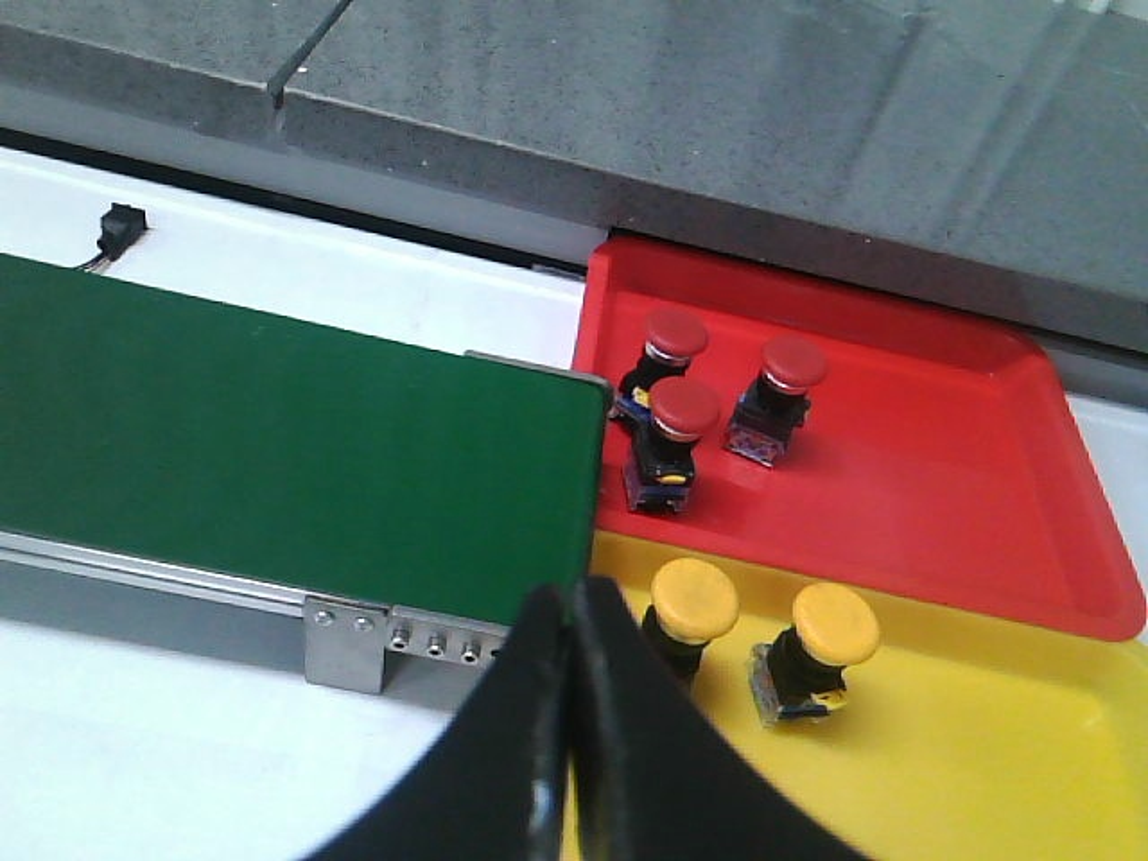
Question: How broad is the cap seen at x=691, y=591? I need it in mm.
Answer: 35 millimeters

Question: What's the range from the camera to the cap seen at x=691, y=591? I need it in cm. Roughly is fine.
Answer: 37 centimeters

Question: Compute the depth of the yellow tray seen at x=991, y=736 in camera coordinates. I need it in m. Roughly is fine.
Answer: 0.44 meters

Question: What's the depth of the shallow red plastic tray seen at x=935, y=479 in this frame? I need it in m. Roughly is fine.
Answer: 0.55 meters

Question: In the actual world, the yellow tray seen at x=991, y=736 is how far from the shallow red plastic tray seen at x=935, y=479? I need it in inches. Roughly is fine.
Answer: 7 inches

